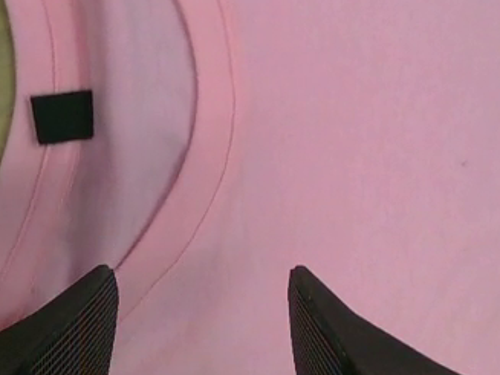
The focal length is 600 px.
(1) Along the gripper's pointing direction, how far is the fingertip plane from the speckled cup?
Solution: Not in view.
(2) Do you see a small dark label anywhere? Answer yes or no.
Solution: Yes.
